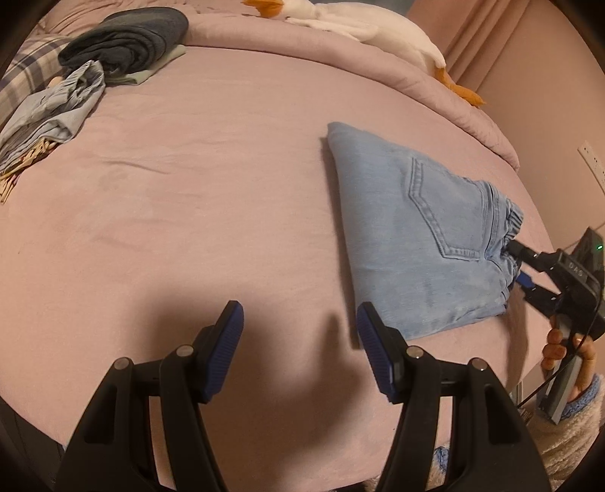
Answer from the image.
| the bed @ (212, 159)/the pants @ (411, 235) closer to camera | pants |
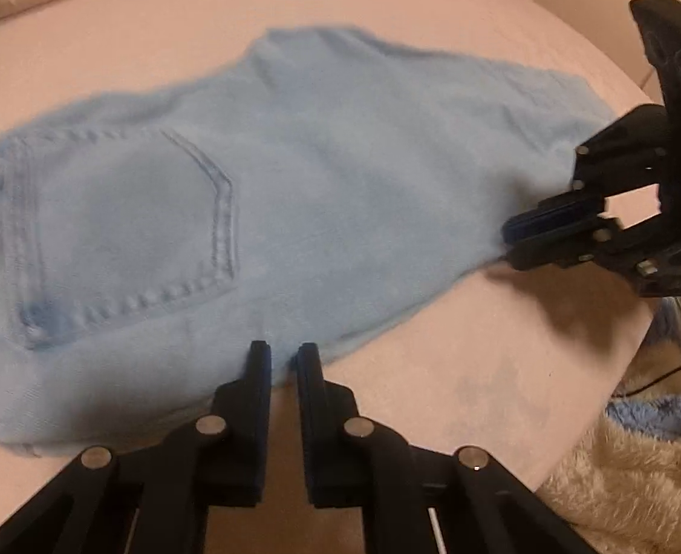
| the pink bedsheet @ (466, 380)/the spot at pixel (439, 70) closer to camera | pink bedsheet @ (466, 380) |
